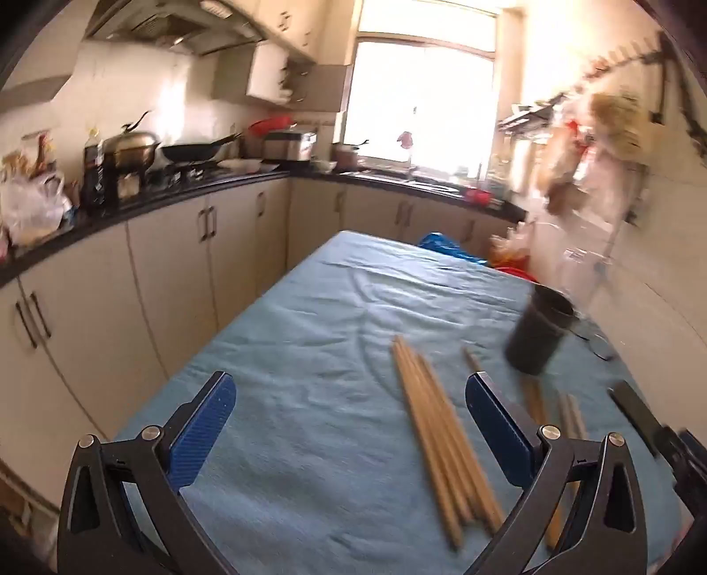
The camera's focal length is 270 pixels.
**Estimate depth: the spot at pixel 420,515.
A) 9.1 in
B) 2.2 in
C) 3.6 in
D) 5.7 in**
D)

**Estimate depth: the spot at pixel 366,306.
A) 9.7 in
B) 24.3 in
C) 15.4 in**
C)

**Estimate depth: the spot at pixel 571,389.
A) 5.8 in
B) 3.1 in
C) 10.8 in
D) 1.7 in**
C)

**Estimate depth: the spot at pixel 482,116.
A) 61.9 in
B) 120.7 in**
A)

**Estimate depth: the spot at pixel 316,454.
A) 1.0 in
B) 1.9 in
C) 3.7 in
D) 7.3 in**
D)

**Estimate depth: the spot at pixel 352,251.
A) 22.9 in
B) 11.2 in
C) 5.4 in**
A)

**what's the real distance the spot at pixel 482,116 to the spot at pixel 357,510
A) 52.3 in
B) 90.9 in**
B)

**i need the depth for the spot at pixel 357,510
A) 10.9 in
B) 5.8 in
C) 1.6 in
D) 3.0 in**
B)

